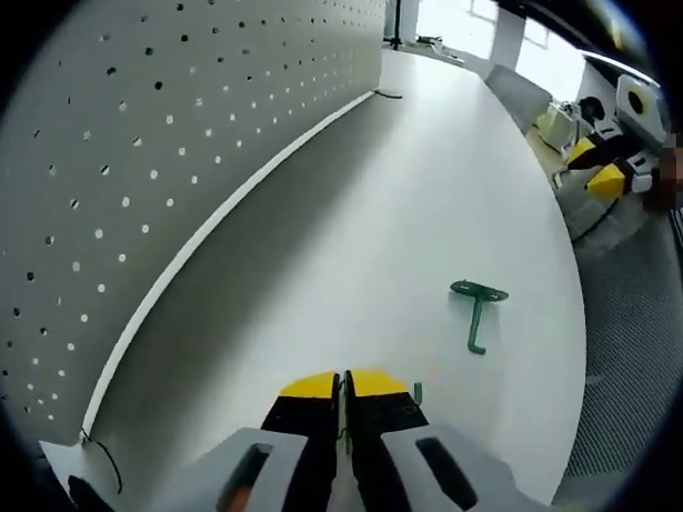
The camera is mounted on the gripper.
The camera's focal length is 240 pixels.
the surface at (x=415, y=180) observed depth	223 millimeters
measured depth of the small green metal hook located at (x=417, y=392)	116 millimeters
sensor-to-surface at (x=365, y=63) distance	306 millimeters
the small green metal hook located at (x=417, y=392) ↔ the surface at (x=375, y=80) distance	514 millimeters
depth at the surface at (x=400, y=122)	309 millimeters
